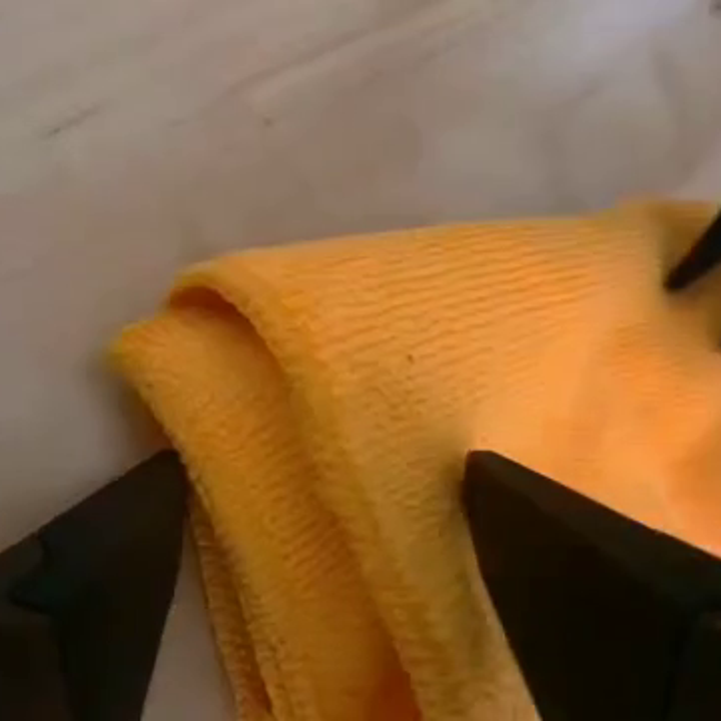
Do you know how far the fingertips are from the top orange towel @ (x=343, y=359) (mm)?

22

